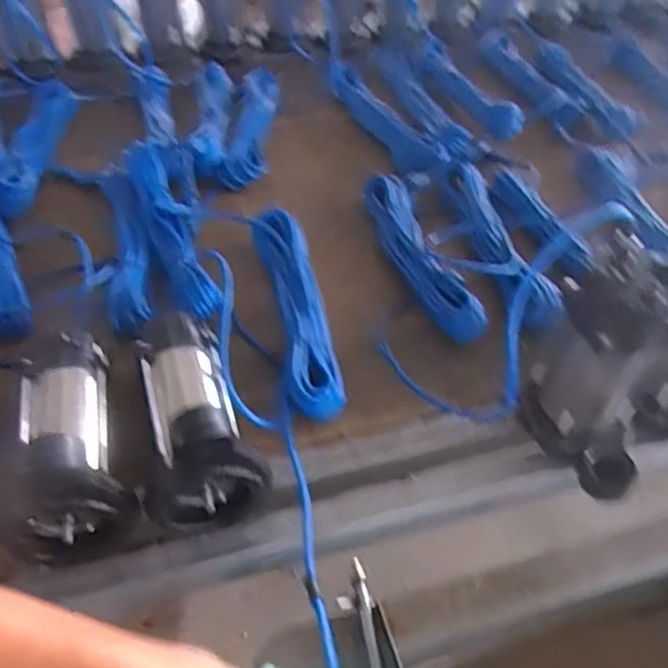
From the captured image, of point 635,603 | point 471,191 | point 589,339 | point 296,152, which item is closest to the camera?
point 589,339

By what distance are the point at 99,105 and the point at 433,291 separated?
69.4cm

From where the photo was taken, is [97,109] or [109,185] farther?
[97,109]

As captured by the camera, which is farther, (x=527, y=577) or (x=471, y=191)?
(x=471, y=191)

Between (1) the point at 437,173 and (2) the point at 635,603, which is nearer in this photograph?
(2) the point at 635,603

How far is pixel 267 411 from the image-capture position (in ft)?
2.452

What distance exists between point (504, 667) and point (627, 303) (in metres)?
0.443

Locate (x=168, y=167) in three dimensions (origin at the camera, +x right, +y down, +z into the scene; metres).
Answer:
(-0.257, -0.258, 1.010)

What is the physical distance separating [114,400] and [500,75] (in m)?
1.049

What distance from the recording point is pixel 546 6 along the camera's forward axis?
58.28 inches

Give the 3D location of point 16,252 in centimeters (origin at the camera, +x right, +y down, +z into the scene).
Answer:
(-42.7, -11.0, 87.5)

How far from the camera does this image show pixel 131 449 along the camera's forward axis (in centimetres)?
88.1

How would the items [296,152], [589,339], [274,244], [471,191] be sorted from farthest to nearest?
[296,152]
[471,191]
[274,244]
[589,339]

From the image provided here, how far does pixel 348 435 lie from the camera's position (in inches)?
29.63

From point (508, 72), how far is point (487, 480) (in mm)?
983

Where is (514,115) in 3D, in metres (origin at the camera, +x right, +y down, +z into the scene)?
(0.312, -0.379, 1.127)

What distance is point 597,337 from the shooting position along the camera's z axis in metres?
0.612

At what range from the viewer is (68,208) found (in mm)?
1048

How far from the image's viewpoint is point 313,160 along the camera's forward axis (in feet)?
3.534

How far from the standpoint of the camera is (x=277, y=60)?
1.344m

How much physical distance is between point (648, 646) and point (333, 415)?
1.405ft

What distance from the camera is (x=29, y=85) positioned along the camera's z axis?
3.936ft

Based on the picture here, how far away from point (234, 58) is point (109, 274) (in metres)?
0.736
